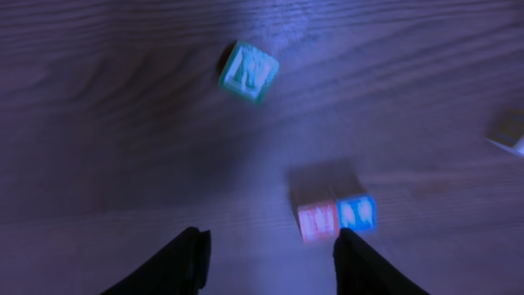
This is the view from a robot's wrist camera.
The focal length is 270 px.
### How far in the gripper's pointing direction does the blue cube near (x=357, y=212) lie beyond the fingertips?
about 92 mm

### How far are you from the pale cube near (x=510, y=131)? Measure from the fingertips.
about 240 mm

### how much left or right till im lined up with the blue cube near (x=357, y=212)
right: 74 mm

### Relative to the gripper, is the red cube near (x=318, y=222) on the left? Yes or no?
no

